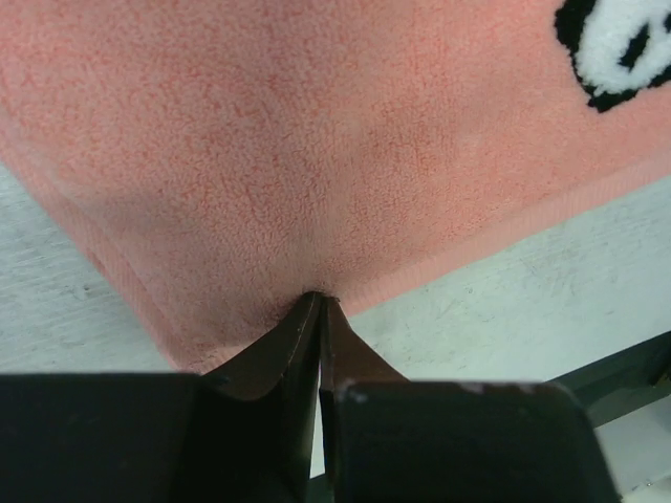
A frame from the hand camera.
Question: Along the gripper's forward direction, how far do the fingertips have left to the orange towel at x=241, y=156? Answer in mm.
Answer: 6 mm.

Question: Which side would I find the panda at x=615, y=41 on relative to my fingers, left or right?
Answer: Right.

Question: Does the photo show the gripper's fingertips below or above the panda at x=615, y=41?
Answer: Below.

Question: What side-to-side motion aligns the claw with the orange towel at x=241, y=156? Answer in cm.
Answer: Left 1.9 cm.

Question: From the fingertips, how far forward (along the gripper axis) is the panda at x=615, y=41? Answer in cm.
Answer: 4.5 cm.

